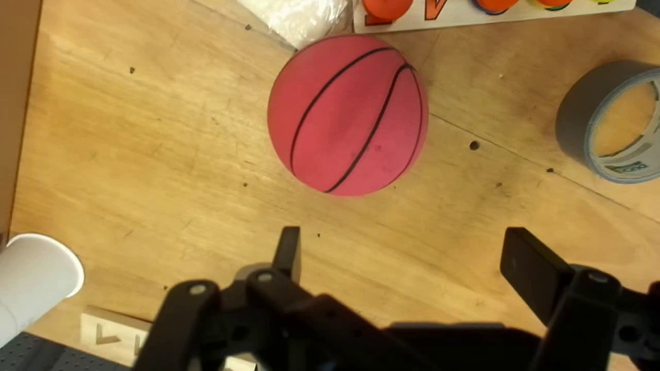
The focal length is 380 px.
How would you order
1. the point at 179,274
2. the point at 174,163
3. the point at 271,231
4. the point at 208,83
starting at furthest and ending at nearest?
1. the point at 179,274
2. the point at 271,231
3. the point at 174,163
4. the point at 208,83

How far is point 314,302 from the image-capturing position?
3.75 inches

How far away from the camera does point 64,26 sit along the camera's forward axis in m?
0.330

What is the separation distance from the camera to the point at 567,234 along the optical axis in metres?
0.389

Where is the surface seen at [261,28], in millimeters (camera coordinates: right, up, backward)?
(-60, 135, -322)

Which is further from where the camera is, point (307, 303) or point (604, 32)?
point (604, 32)

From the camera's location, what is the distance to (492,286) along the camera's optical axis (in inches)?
16.56

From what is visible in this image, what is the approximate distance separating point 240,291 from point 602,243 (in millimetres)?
414

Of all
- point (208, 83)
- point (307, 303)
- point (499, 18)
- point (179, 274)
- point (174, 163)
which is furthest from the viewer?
point (179, 274)

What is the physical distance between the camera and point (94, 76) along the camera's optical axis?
1.135 ft

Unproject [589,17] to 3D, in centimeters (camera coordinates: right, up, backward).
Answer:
(20.8, 13.7, -30.6)

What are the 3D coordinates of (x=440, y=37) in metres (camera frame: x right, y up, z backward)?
(0.091, 0.126, -0.317)

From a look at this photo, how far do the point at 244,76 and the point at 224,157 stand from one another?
8.3cm

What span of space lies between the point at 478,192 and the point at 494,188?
0.015 meters

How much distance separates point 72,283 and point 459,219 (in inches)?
17.17

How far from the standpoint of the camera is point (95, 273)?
1.441 ft

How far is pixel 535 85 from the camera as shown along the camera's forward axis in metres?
0.330

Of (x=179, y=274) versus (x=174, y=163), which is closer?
(x=174, y=163)

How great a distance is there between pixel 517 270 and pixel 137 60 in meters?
0.344

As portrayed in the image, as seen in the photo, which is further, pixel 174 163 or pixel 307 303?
pixel 174 163

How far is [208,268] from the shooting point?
42.8 cm

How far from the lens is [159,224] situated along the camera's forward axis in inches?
16.04

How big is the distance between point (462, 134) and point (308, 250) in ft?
0.649
